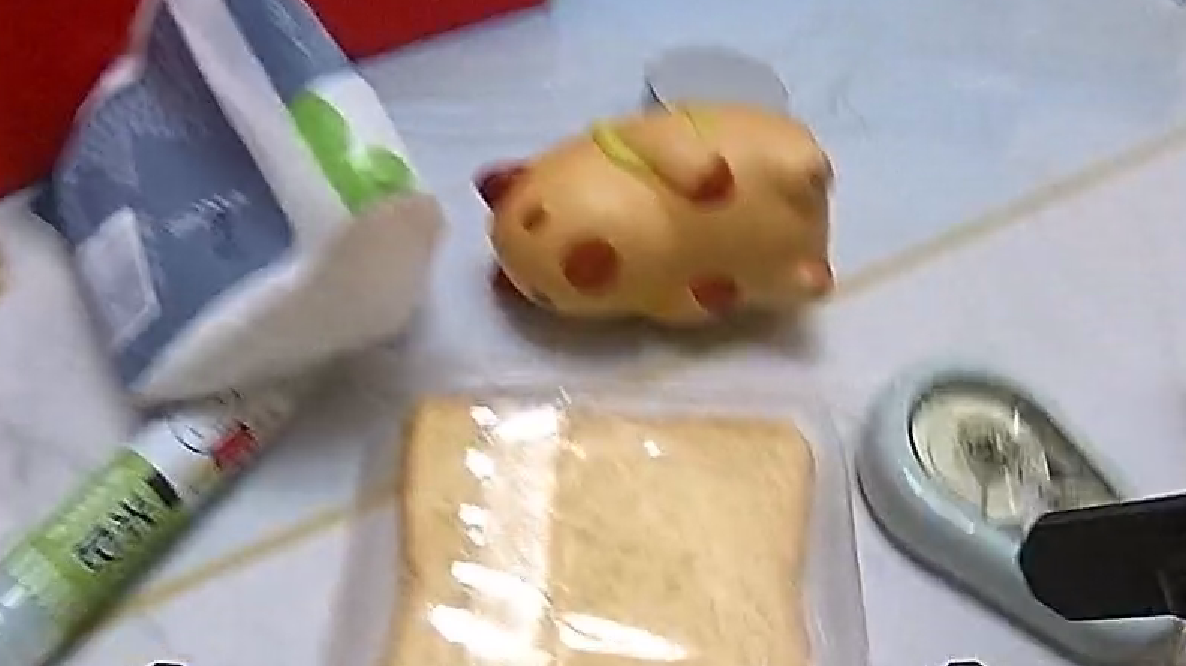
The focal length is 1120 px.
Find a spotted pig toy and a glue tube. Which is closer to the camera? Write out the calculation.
Spotted pig toy: at (668, 225), depth ≈ 23.2 cm
Glue tube: at (84, 561), depth ≈ 19.5 cm
Compare the depths: 19.5 < 23.2
Closer: glue tube
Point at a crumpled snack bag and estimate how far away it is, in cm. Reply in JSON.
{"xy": [234, 156], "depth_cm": 21.7}
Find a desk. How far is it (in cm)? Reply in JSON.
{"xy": [956, 6], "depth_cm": 37.6}
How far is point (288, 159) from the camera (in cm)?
20.1
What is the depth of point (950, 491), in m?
0.221
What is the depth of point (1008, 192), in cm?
30.9
